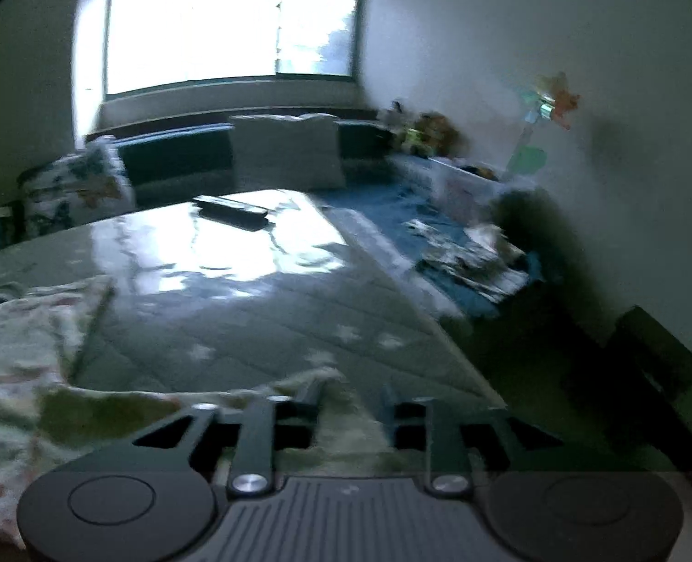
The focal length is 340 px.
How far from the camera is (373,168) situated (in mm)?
2027

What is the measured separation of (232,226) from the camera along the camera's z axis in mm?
496

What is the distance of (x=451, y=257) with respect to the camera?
42.85 inches

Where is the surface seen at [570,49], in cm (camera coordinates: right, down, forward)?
(87.9, -94.4, 89.4)

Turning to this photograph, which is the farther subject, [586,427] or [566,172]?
[566,172]

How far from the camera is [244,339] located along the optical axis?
0.281 metres

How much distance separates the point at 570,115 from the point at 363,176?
4.100 feet

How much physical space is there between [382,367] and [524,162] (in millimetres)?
1152

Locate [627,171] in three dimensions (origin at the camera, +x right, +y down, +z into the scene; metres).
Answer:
(0.969, -0.402, 0.839)

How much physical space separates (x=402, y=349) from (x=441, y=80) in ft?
6.277

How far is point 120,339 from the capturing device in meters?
0.266

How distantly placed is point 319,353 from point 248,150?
169.0cm

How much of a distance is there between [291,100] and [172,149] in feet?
3.855

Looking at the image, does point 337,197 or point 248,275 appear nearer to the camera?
point 248,275

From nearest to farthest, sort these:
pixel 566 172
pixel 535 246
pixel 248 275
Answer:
pixel 248 275, pixel 566 172, pixel 535 246

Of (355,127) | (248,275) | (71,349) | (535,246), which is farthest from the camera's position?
(355,127)

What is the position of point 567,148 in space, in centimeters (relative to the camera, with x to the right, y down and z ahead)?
(86.2, -53.5, 105.9)

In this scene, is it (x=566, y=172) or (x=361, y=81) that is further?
(x=361, y=81)

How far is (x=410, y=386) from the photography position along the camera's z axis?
0.811 ft

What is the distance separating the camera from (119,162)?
1.443 meters

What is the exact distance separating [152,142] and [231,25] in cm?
133.8

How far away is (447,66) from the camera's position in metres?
1.590

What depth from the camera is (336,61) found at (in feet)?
8.051
